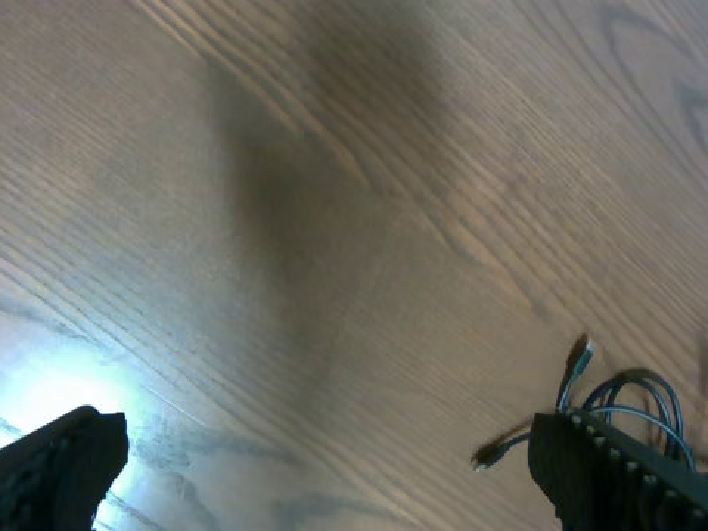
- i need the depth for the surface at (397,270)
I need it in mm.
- 345 mm
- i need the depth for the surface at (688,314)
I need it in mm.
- 435 mm
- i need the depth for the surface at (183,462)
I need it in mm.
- 296 mm
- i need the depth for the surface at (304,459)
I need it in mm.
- 321 mm
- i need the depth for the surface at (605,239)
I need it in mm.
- 407 mm
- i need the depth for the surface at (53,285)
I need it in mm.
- 274 mm
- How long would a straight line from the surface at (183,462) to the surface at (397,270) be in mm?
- 190 mm
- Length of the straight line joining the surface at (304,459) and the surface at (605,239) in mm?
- 298 mm
